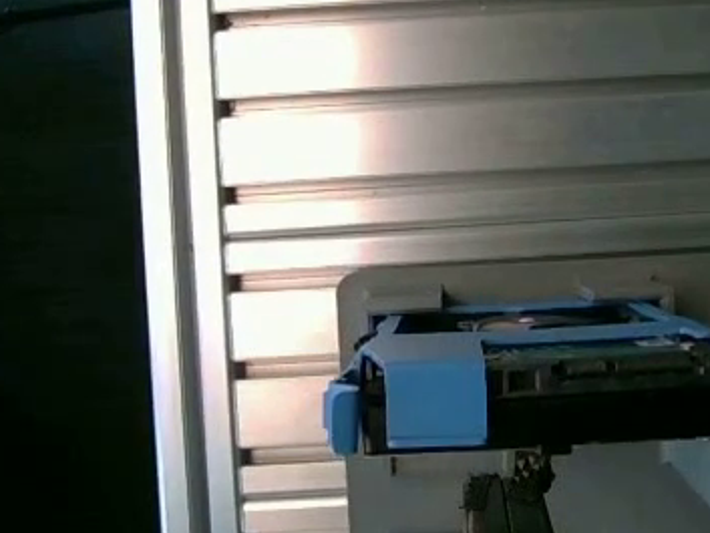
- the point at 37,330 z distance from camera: 1.230 m
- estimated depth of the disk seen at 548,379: 0.207 m
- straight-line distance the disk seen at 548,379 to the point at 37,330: 1.143 m
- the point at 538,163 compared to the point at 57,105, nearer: the point at 538,163
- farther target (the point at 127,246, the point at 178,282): the point at 127,246
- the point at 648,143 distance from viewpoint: 0.344 m
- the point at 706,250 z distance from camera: 0.345 m
